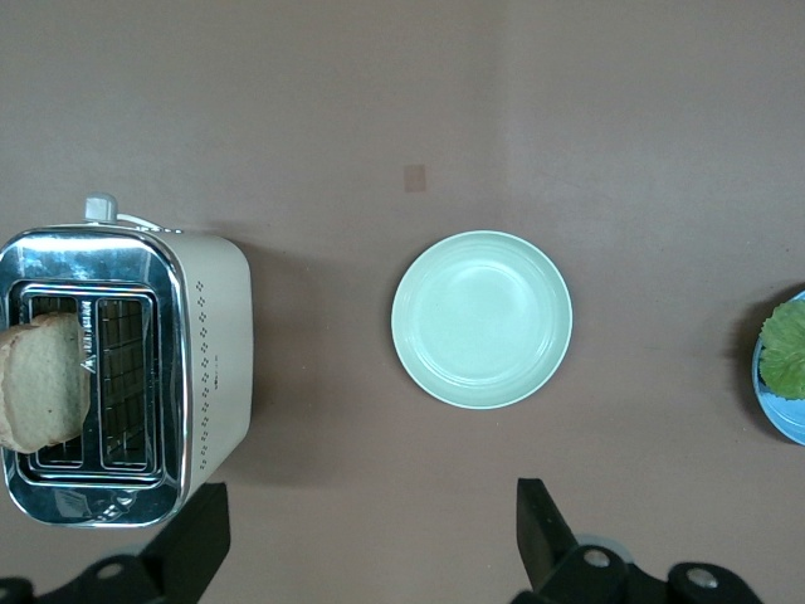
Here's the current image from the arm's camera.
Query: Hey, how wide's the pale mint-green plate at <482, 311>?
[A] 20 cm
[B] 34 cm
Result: A
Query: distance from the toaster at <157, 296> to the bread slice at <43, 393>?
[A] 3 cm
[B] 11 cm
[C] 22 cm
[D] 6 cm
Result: B
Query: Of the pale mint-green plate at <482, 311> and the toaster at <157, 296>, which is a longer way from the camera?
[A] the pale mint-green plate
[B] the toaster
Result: A
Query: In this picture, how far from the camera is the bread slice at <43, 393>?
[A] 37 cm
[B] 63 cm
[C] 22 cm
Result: A
